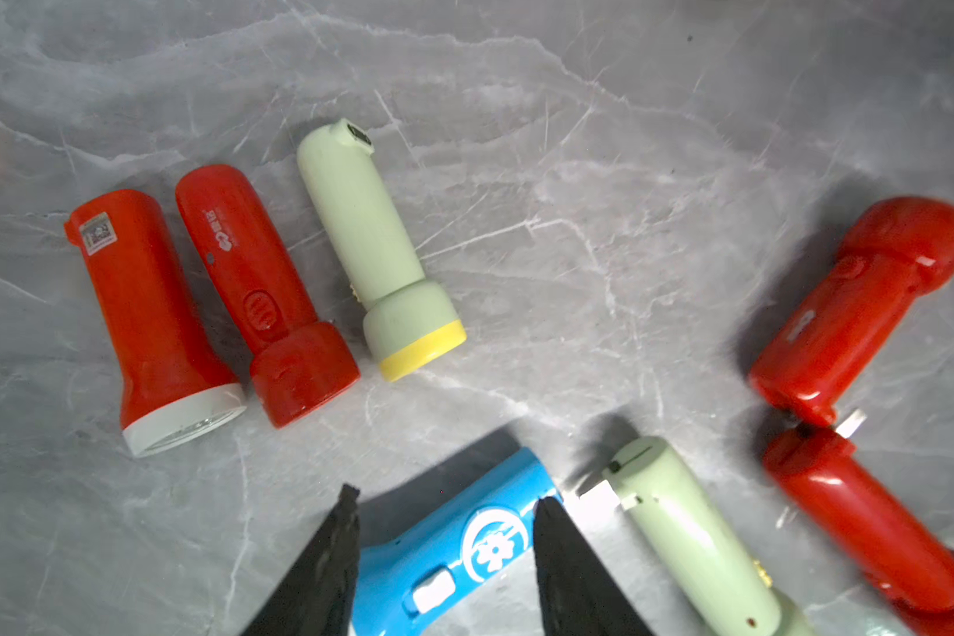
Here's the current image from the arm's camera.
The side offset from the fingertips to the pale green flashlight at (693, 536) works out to 11 centimeters right.
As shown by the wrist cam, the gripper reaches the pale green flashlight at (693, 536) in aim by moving down.
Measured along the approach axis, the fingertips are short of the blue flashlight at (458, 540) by 5 centimeters.
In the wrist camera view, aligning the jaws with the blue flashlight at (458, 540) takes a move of 0 centimeters right and 9 centimeters down.
